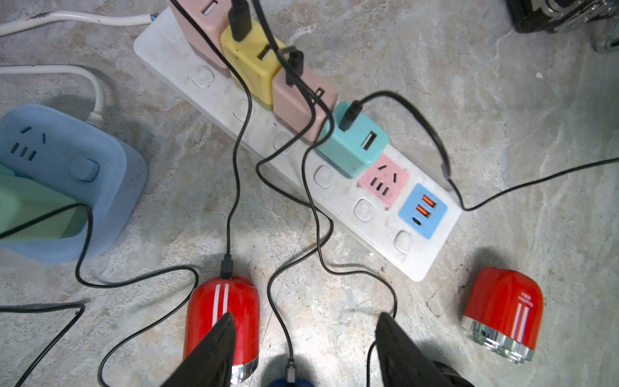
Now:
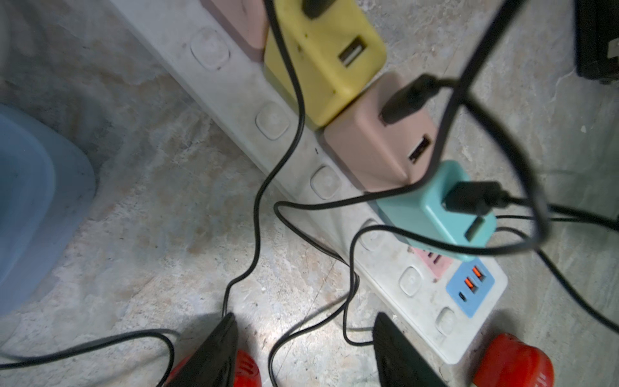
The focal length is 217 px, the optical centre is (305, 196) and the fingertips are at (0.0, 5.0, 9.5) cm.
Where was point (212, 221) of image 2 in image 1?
[218, 188]
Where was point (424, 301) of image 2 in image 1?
[379, 225]
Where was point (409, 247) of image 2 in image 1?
[357, 183]
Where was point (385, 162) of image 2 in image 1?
[297, 109]
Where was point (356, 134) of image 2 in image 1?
[279, 98]
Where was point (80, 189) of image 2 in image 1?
[138, 171]
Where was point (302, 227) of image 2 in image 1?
[282, 187]
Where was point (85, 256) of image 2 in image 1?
[142, 217]
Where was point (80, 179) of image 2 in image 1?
[138, 165]
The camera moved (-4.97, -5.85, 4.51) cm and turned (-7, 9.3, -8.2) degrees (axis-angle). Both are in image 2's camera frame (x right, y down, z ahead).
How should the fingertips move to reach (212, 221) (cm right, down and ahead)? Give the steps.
In image 1: (218, 188)
Lens distortion: small
Without the rotation = (218, 188) rotated by (7, -9.3, 8.2) degrees = (176, 143)
Disparity in y = 143 − 221 = -78 px
Pixels from centre = 143 − 196 = -53 px
Depth = (focal length × move down − pixels from centre × move ahead) / disparity = (217 × (-5.85) − (-53) × 4.51) / (-78) = (-1269.45 − (-239.03)) / (-78) = -1030.42 / (-78) = 13.2 cm
Right of the camera = (x − centre x) × depth / focal length = (212 − 305) × 13.2 / 217 = -5.7 cm
Down from the camera = (y − centre y) × depth / focal length = (221 − 196) × 13.2 / 217 = 1.5 cm
From the fingertips = (right, down, depth) − fingertips = (-5.7, 1.5, 13.2) − (0.0, 5.0, 9.5) = (-5.7, -3.5, 3.7) cm
Between the fingers? no
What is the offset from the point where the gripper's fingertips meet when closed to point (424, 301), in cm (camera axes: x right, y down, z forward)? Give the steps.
In image 1: (379, 225)
Lens distortion: small
Without the rotation = (379, 225) rotated by (7, -9.3, 8.2) degrees = (338, 205)
Disparity in y = 205 − 301 = -96 px
Pixels from centre = 205 − 196 = 9 px
Depth = (focal length × move down − pixels from centre × move ahead) / disparity = (217 × (-5.85) − 9 × 4.51) / (-96) = (-1269.45 − 40.59) / (-96) = -1310.04 / (-96) = 13.6 cm
Right of the camera ≈ 7.5 cm
Down from the camera ≈ 6.1 cm
From the fingertips = (right, down, depth) − fingertips = (7.5, 6.1, 13.6) − (0.0, 5.0, 9.5) = (7.5, 1.1, 4.1) cm
Between the fingers? no
